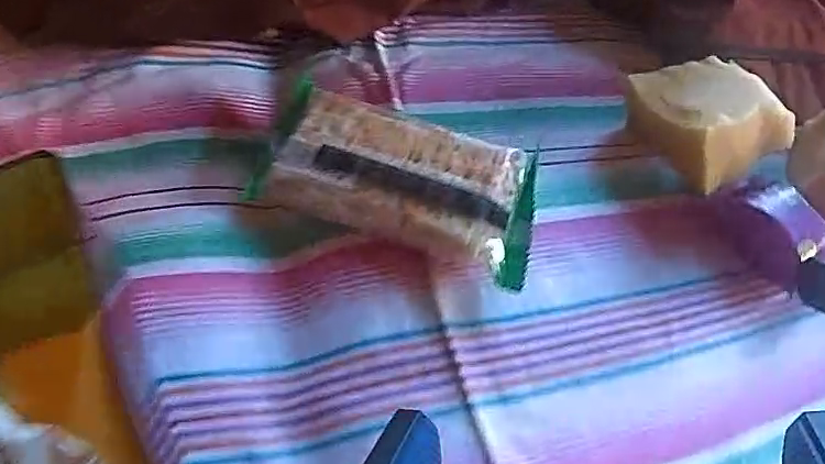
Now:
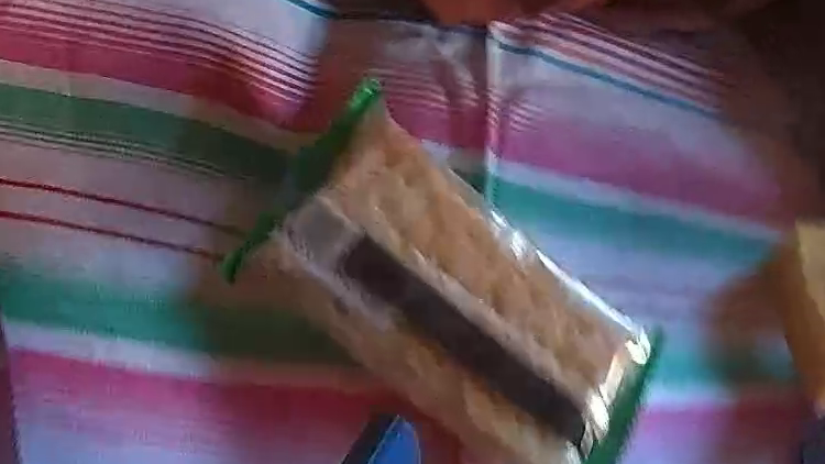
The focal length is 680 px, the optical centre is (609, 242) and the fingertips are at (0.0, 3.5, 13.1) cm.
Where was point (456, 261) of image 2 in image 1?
[383, 144]
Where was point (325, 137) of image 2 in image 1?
[289, 116]
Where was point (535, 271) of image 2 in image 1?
[434, 134]
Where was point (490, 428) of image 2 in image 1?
[430, 224]
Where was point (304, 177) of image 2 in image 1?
[280, 135]
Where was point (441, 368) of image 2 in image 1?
[391, 199]
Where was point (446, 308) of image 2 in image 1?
[383, 166]
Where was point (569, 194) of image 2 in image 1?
[458, 109]
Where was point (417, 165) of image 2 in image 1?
[345, 106]
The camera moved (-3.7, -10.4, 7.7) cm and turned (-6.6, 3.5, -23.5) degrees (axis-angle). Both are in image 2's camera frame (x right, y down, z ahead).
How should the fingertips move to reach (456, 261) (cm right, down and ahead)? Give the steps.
In image 1: (383, 144)
Lens distortion: small
Without the rotation = (383, 144) rotated by (6.6, -3.5, 23.5) degrees = (407, -34)
Parallax in y = -34 − 261 = -295 px
Pixels from centre = -34 − 242 = -276 px
Depth = (focal length × move down − pixels from centre × move ahead) ÷ parallax = (680 × (-10.4) − (-276) × 7.7) ÷ (-295) = (-7072 − (-2125.2)) ÷ (-295) = -4946.8 ÷ (-295) = 16.8 cm
Right of the camera = (x − centre x) × depth ÷ focal length = (456 − 609) × 16.8 ÷ 680 = -3.8 cm
Down from the camera = (y − centre y) × depth ÷ focal length = (261 − 242) × 16.8 ÷ 680 = 0.5 cm
From the fingertips = (right, down, depth) − fingertips = (-3.8, 0.5, 16.8) − (0.0, 3.5, 13.1) = (-3.8, -3.0, 3.7) cm
Between the fingers? no
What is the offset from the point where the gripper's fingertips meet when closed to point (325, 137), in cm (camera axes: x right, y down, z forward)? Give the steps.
In image 1: (289, 116)
Lens distortion: too large to triangulate
Estimated depth ≈ 16.0 cm
Right of the camera ≈ -7.2 cm
Down from the camera ≈ -2.6 cm
From the fingertips = (right, down, depth) − fingertips = (-7.2, -2.6, 16.0) − (0.0, 3.5, 13.1) = (-7.2, -6.1, 2.9) cm
Between the fingers? no
